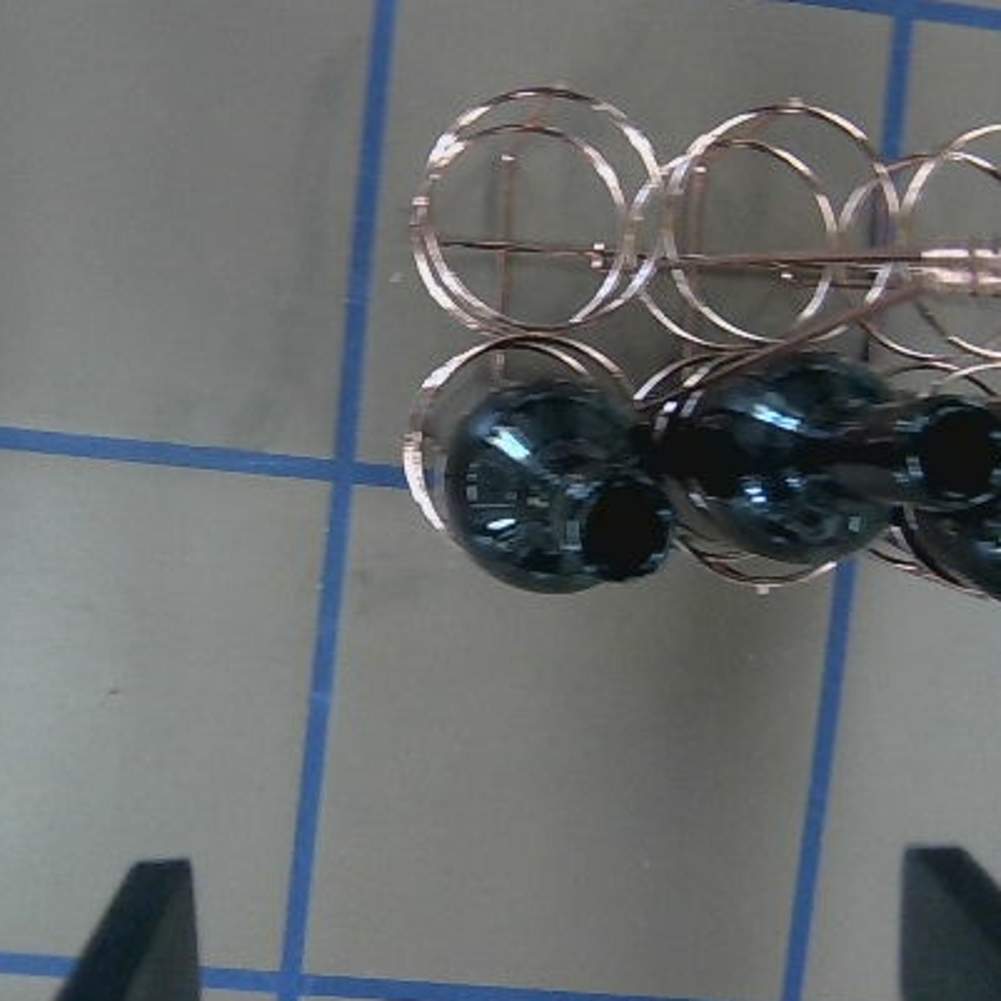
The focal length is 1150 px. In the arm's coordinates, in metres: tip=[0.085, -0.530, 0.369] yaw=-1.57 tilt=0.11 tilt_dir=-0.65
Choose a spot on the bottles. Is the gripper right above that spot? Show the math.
Bottles: at (787, 465)
Where the gripper would land: (428, 579)
Gap right in the image ≈ 0.104 m
Gap up in the image ≈ 0.053 m
Image right, in the arm's axes = (cos(yaw), sin(yaw)) = (cos(-1.57), sin(-1.57)) = (0.001, -1.000)
Image up, in the arm's axes = (-sin(yaw), cos(yaw)) = (1.000, 0.001)
Move = gap right × image right + gap up × image up = 0.104 × (0.001, -1.000) + 0.053 × (1.000, 0.001) = (0.053, -0.104) m
Goal = tip + move = (0.085, -0.530) + (0.053, -0.104) = (0.138, -0.634) m
Distance to move = √(0.053² + (-0.104)²) = 0.117 m
Lined up (within 0.02 m)? 0.117 ≥ 0.02, so no
